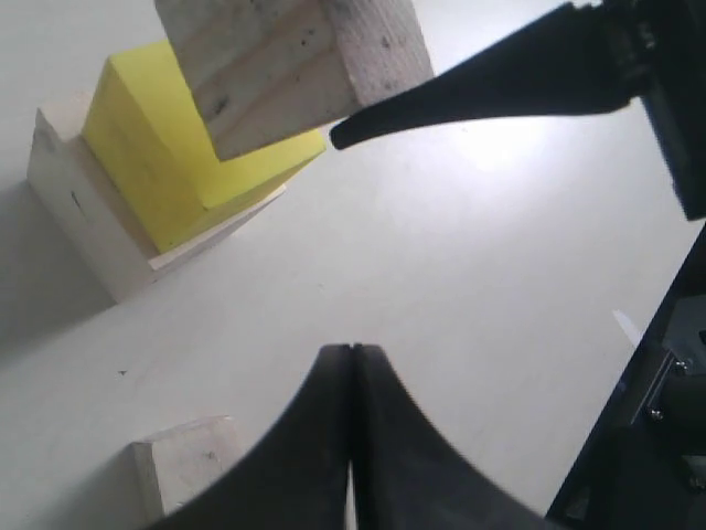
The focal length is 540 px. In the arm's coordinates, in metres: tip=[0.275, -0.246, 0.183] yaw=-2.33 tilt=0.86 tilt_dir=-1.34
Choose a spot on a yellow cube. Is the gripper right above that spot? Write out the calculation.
Yellow cube: pixel (167, 155)
Going straight down, the gripper lands at: (140, 406)
Offset right in the picture ≈ -0.031 m (measured parallel to the ground, though from here the point appears right of the landing spot)
Offset up in the picture ≈ 0.077 m
Picture right, in the arm's axes = (cos(yaw), sin(yaw)) = (cos(-2.33), sin(-2.33)) = (-0.688, -0.725)
Picture up, in the arm's axes = (-sin(yaw), cos(yaw)) = (0.725, -0.688)
Move = offset right × picture right + offset up × picture up = -0.031 × (-0.688, -0.725) + 0.077 × (0.725, -0.688) = (0.077, -0.031) m
Target = tip + move = (0.275, -0.246) + (0.077, -0.031) = (0.352, -0.277) m
Length of the move = √(0.077² + (-0.031)²) = 0.083 m
Lined up (within 0.02 m)? 0.083 ≥ 0.02, so no
